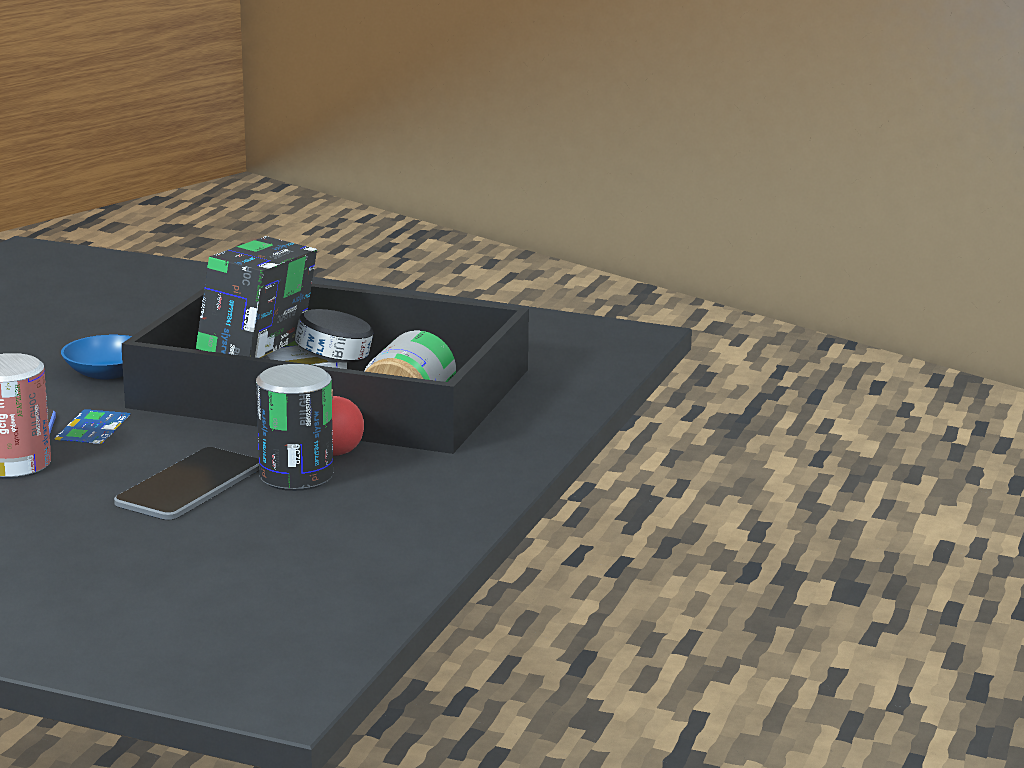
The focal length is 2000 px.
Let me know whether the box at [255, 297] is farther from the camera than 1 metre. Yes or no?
Yes
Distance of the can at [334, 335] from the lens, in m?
~2.22 metres
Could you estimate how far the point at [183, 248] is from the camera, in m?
~5.08 metres
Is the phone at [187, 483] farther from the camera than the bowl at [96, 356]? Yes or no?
No
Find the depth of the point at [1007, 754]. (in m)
~2.88 metres
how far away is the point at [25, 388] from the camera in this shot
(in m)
~1.97 metres
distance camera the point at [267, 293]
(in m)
~2.16 metres
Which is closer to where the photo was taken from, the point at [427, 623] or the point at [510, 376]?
The point at [427, 623]
